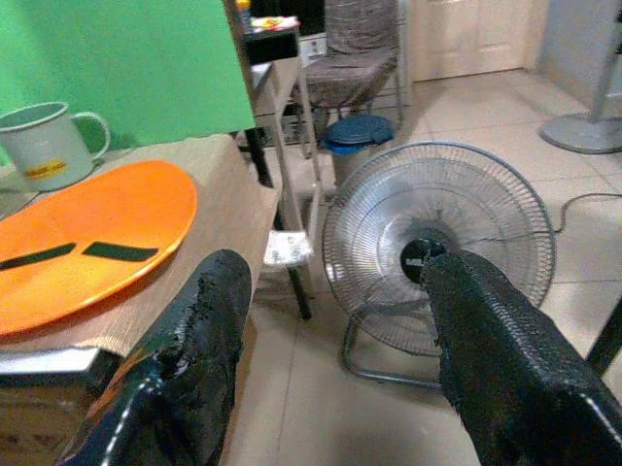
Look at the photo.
1. Is the camera more than 5 inches away from point [208, 312]? Reply YES or NO.
NO
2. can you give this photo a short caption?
gripper beside a table, facing a floor fan
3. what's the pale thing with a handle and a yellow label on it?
a mug
4. Is it the spot at [210, 208] or the floor fan at [437, 244] that's closer to the camera?
spot at [210, 208]
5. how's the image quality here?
it's a bit soft and grainy, but the main things are still easy to make out.
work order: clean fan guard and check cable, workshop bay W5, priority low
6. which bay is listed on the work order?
bay W5
